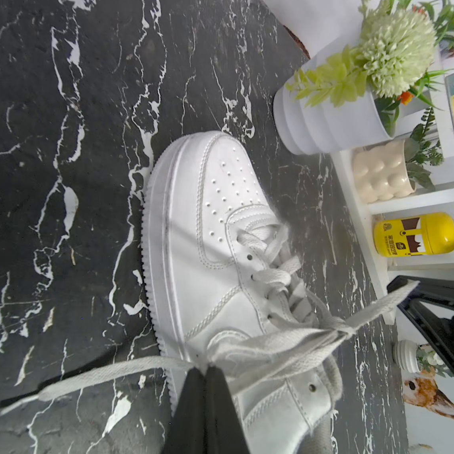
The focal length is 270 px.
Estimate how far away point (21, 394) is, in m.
0.141
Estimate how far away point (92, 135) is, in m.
0.184
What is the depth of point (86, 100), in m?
0.184
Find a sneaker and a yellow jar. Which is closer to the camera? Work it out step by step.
Sneaker: at (237, 315), depth ~ 16.8 cm
Yellow jar: at (423, 234), depth ~ 48.6 cm
Comparison: 16.8 < 48.6
Closer to the camera: sneaker
